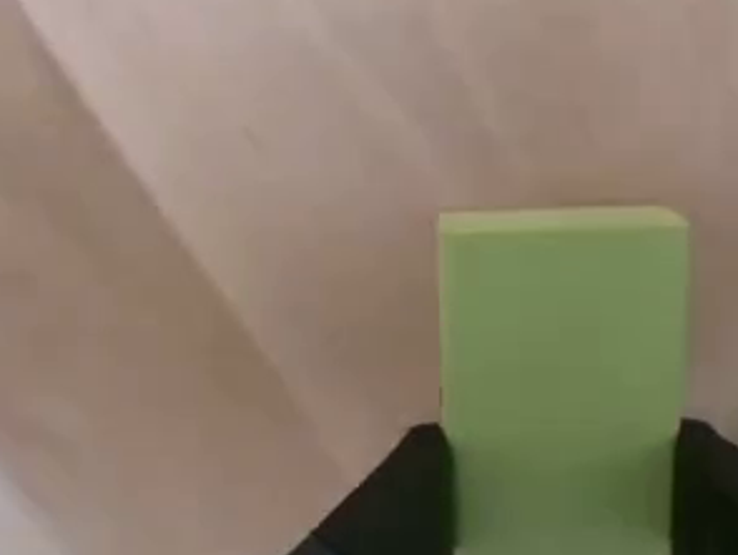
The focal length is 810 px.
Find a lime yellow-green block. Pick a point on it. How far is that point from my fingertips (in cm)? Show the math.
Where the fingertips would meet: pixel (555, 470), depth ≈ 10.9 cm
Lime yellow-green block: pixel (561, 277), depth ≈ 9.0 cm
Ahead = object depth - fingertip depth = 9.0 - 10.9 = -1.9 cm
Right of the fingertips ≈ -0.1 cm
Down from the fingertips ≈ -2.4 cm
Straight-line distance = √(ahead² + right² + down²) = √((-1.9)² + (-0.1)² + (-2.4)²) = 3.1 cm
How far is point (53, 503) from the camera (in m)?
0.120
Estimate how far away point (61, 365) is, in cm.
11.5
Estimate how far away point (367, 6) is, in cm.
10.3
